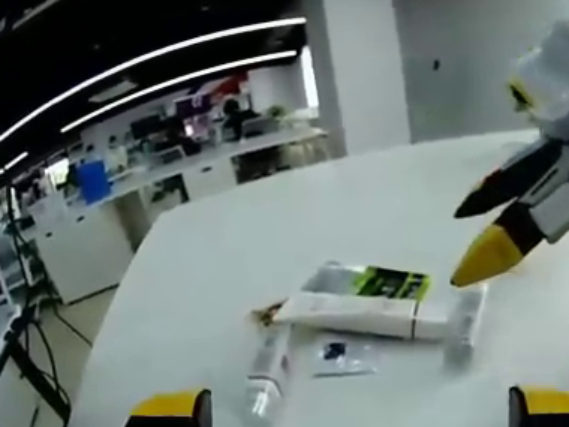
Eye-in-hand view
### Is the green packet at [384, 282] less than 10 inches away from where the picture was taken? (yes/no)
No

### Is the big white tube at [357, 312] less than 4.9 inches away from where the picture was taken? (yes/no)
No

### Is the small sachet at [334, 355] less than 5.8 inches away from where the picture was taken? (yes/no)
No

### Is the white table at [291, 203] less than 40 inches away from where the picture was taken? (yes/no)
Yes

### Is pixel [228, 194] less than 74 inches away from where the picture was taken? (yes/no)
Yes

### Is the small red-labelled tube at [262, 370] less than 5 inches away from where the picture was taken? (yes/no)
No

